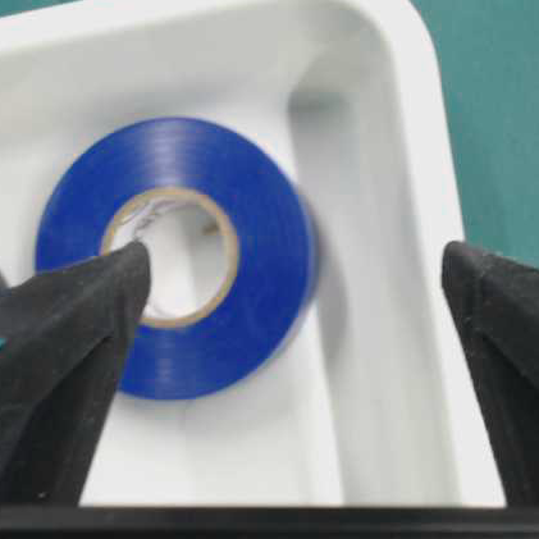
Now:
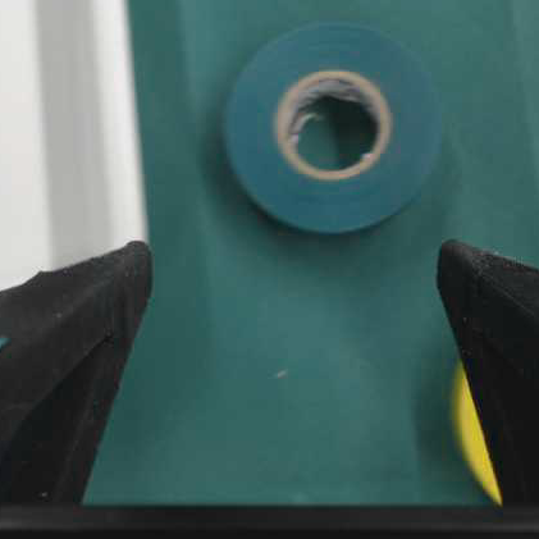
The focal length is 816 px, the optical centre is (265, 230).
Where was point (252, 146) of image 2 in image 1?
out of view
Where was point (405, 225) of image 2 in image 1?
out of view
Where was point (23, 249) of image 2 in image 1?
out of view
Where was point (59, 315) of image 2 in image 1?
on the gripper
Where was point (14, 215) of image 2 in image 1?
out of view
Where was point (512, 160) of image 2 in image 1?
out of view
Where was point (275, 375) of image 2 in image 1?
out of view
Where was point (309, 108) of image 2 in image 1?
out of view
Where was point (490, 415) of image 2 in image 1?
on the gripper
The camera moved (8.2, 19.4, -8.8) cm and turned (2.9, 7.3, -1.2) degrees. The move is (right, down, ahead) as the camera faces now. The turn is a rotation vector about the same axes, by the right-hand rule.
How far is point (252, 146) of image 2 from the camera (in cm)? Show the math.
In image 1: out of view, so can't triangulate
Estimated depth ≈ 26.8 cm
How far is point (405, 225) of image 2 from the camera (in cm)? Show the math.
In image 1: out of view, so can't triangulate
Estimated depth ≈ 27.7 cm
